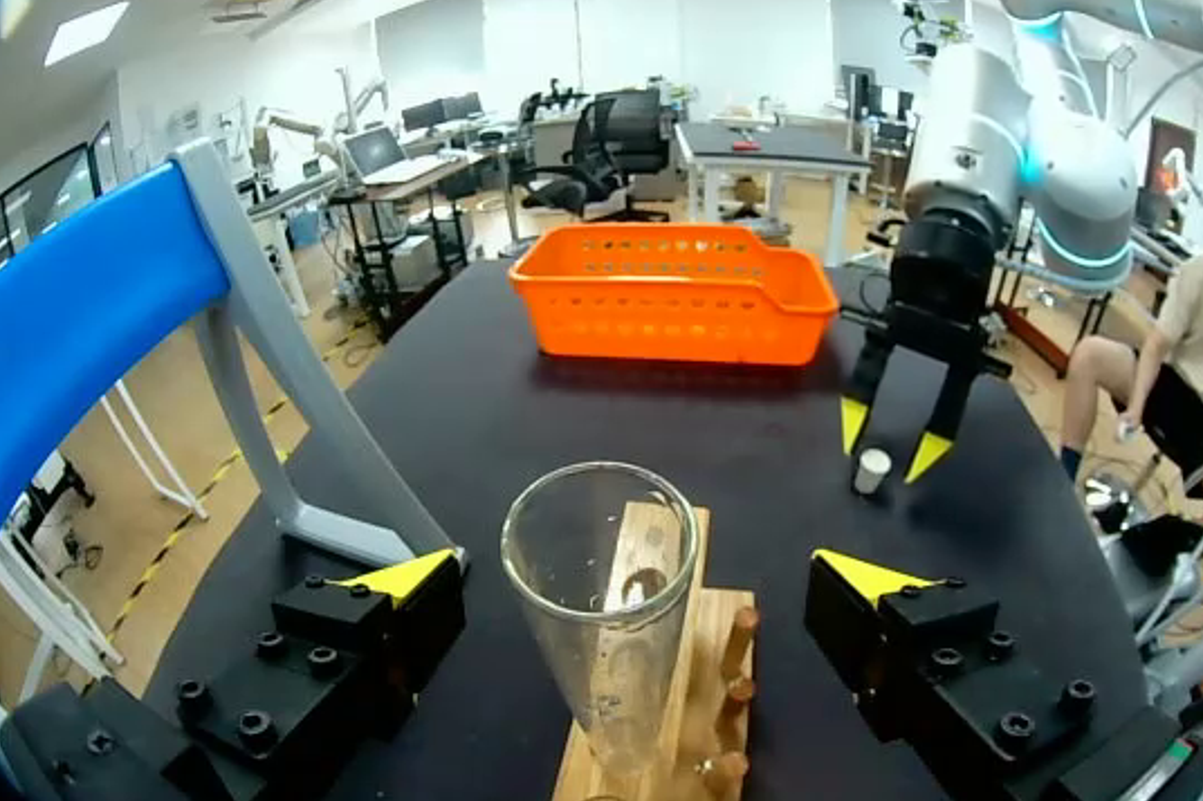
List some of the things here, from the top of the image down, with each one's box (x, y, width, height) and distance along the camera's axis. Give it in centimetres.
1. computer monitor: [839, 65, 36, 54]; 368.5 cm
2. black office chair: [512, 96, 157, 126]; 215.4 cm
3. computer monitor: [402, 99, 45, 33]; 465.0 cm
4. grey table: [676, 123, 195, 144]; 159.5 cm
5. computer monitor: [343, 126, 61, 51]; 176.8 cm
6. laptop: [343, 126, 97, 60]; 177.4 cm
7. orange plastic basket: [509, 222, 330, 144]; 38.4 cm
8. small white cylinder: [853, 449, 38, 47]; 28.8 cm

